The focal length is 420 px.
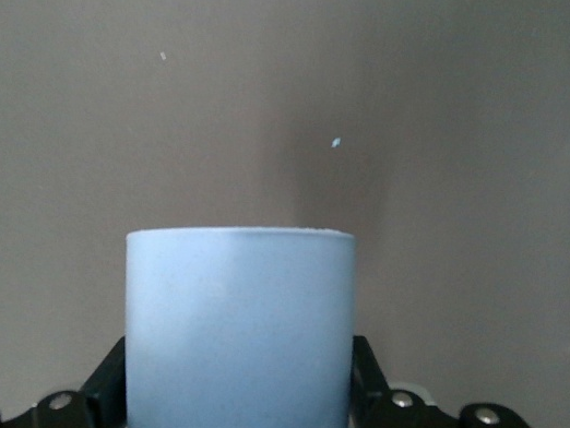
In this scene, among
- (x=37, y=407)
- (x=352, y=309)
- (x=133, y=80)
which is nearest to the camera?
(x=37, y=407)

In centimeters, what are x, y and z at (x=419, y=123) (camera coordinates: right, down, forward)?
(11.1, -7.4, 35.3)

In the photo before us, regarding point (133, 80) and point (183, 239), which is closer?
point (183, 239)

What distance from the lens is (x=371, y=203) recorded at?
35.1 centimetres

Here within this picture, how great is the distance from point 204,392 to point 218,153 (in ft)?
0.828

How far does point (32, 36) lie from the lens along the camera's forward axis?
1.064 feet

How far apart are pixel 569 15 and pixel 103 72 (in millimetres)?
390

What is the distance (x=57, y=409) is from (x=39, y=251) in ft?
0.865

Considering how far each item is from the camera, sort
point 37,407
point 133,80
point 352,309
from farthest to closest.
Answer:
point 133,80 > point 352,309 > point 37,407

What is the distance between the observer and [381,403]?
0.364 ft

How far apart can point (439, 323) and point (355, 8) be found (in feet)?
0.885

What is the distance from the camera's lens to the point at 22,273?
327 millimetres

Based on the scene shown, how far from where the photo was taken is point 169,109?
0.335m

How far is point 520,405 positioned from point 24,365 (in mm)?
410

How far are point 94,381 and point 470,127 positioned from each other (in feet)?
1.109

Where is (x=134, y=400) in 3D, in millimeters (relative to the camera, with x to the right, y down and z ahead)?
(-42, 52, 117)

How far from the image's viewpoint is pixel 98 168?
331 mm

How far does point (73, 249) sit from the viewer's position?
0.331 m

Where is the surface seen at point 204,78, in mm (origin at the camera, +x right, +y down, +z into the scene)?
(-65, -110, 337)

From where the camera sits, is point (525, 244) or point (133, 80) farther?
point (525, 244)

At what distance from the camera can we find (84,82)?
32.9cm

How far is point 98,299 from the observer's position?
13.11 inches

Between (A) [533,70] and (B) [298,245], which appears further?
(A) [533,70]
